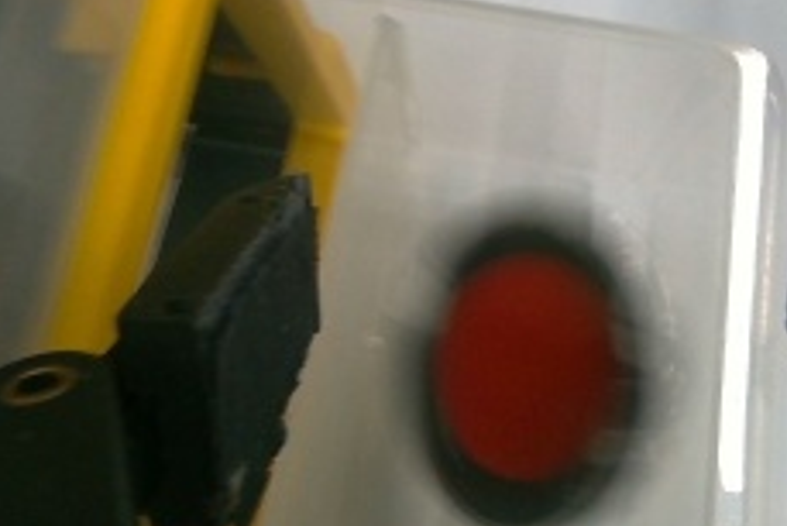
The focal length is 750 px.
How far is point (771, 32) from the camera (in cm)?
25.7
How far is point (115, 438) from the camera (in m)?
0.060
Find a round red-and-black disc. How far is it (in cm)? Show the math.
Location: (530, 359)
Edge pixels: (529, 225), (529, 524)
Apparent span = 524 - 225 = 299 px
True span ≈ 7.3 cm
Depth = focal length × true span / apparent span = 750 × 7.3 / 299 = 18.3 cm
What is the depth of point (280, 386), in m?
0.084
